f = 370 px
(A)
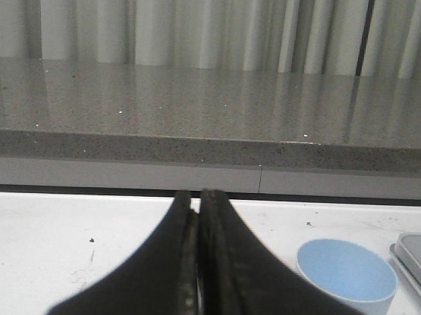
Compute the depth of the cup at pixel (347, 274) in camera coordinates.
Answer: ~34.8 cm
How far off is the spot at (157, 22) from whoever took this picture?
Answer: ~98.3 cm
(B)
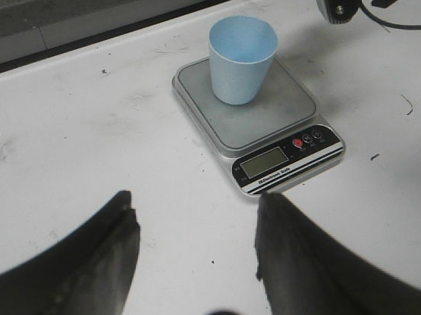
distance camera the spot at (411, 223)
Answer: ~42.0 cm
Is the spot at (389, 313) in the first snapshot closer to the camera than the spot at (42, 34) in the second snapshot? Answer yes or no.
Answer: yes
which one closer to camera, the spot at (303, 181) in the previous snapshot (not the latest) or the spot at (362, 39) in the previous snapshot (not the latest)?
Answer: the spot at (303, 181) in the previous snapshot (not the latest)
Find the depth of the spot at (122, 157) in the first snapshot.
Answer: ~53.3 cm
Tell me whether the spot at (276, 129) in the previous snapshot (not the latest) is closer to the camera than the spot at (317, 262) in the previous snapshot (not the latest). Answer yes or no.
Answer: no
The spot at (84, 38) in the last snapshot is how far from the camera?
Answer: ~53.7 cm
